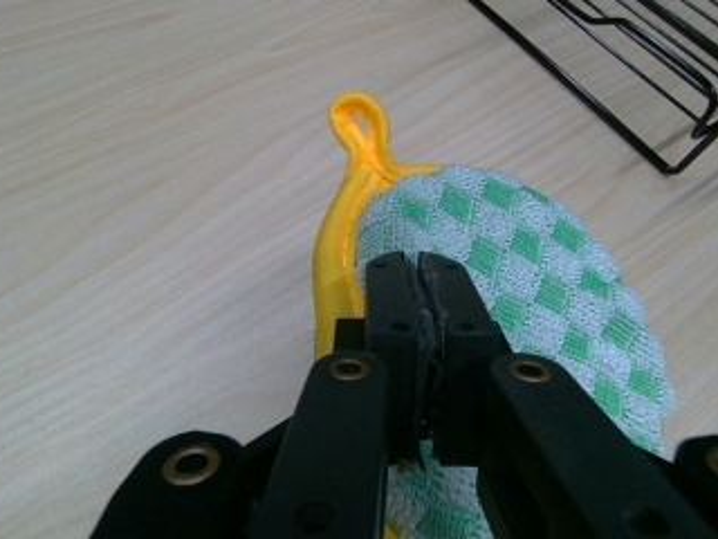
(1) Can you see whether the cloth seen at [546, 259] or the point at [425, 362] is farther from the camera?
[A] the cloth seen at [546, 259]
[B] the point at [425, 362]
Solution: A
(2) i need the depth for the point at [32, 39]
[A] 272 millimetres
[B] 102 millimetres
[C] 167 millimetres
[D] 63 millimetres
Solution: A
(3) Taking the point at [553, 432] as the closer one, how much farther is the point at [99, 290]?
[A] 31 millimetres
[B] 144 millimetres
[C] 67 millimetres
[D] 14 millimetres
Solution: B
(4) Straight-line distance, the point at [553, 432] to the cloth seen at [546, 259]?
[A] 402 millimetres
[B] 107 millimetres
[C] 55 millimetres
[D] 207 millimetres
Solution: B
(5) From where this photo was taken, how far away is the point at [209, 495]?
[A] 30 millimetres
[B] 55 millimetres
[C] 16 millimetres
[D] 9 millimetres
Solution: B
(6) How far into the scene is the point at [555, 387], counting from the camera?
[A] 68 millimetres
[B] 108 millimetres
[C] 44 millimetres
Solution: A
(7) So how far away from us is the point at [375, 400] in this picture?
[A] 66 millimetres
[B] 35 millimetres
Solution: A
